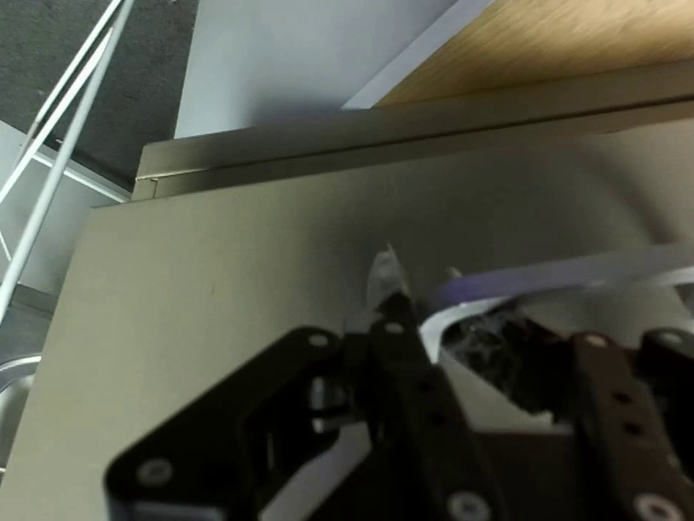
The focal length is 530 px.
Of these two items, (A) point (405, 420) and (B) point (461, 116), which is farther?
(B) point (461, 116)

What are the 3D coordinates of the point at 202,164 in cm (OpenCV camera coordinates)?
(-8.9, -5.9, 32.3)

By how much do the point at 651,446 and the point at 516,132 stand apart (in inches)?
10.24

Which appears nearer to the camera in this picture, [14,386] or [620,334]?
[620,334]

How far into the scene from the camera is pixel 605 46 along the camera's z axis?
0.336 m

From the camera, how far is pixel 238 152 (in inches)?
12.82

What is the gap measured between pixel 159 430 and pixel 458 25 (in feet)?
0.980

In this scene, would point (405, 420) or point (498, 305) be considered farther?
point (498, 305)

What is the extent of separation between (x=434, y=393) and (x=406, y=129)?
252 millimetres

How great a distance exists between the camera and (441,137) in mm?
317

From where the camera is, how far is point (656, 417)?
8.9 centimetres

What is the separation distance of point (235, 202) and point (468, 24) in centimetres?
17.4

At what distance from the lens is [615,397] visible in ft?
0.319

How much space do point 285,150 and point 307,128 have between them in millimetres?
25

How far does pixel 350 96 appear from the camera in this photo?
362 millimetres

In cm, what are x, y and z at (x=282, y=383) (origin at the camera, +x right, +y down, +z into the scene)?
(-1.3, 2.4, 10.4)

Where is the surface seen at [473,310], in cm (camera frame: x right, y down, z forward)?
(3.6, 1.4, 15.2)

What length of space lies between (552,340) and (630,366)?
1.8cm

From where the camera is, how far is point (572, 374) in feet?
0.353

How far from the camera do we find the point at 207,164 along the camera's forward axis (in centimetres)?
32.2

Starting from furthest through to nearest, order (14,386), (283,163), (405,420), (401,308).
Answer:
(14,386)
(283,163)
(401,308)
(405,420)

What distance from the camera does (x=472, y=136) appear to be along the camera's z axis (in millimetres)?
317

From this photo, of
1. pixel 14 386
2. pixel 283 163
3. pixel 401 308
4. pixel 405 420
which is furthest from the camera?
pixel 14 386
